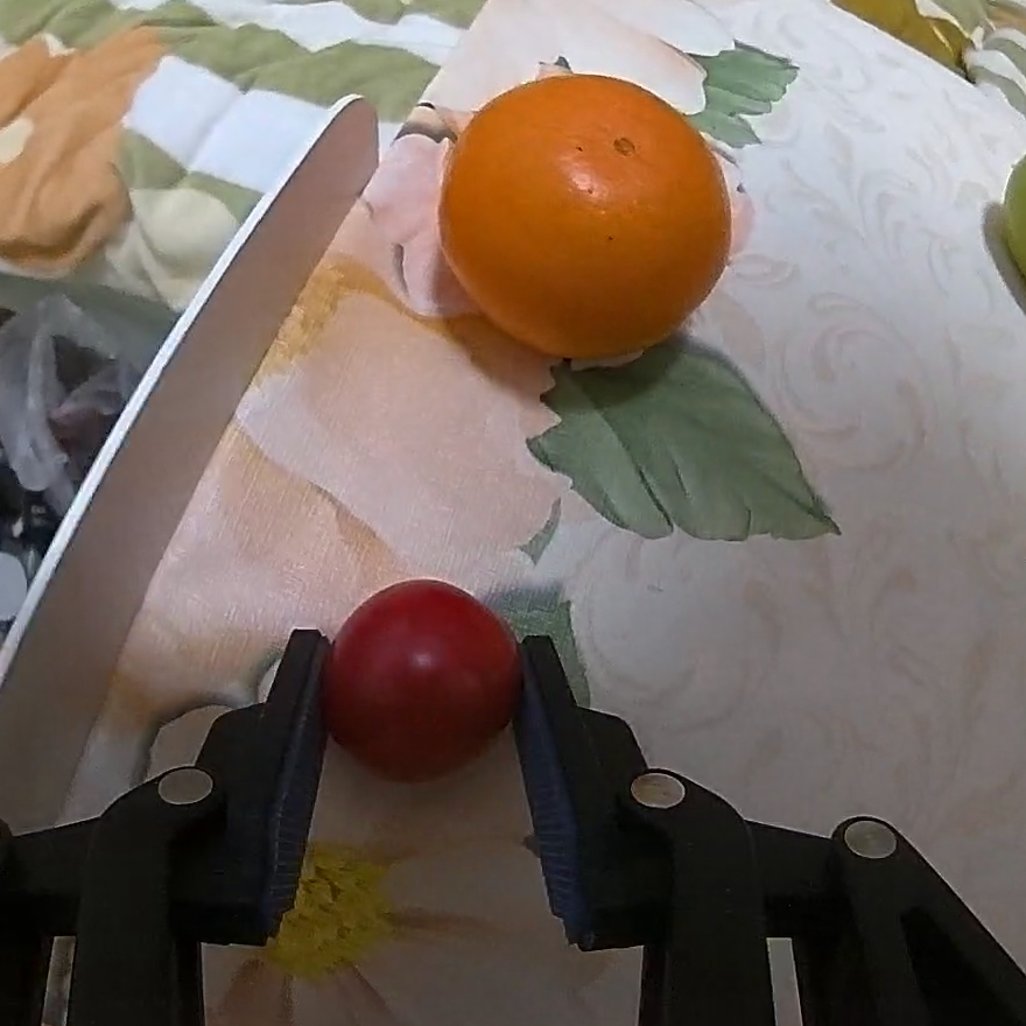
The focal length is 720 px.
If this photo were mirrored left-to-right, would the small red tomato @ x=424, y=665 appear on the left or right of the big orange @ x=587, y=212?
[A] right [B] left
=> [A]
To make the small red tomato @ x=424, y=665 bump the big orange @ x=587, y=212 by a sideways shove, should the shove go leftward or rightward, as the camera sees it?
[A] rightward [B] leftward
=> [A]
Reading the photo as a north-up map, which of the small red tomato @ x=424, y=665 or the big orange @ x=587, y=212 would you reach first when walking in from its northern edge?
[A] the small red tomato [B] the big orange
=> [B]
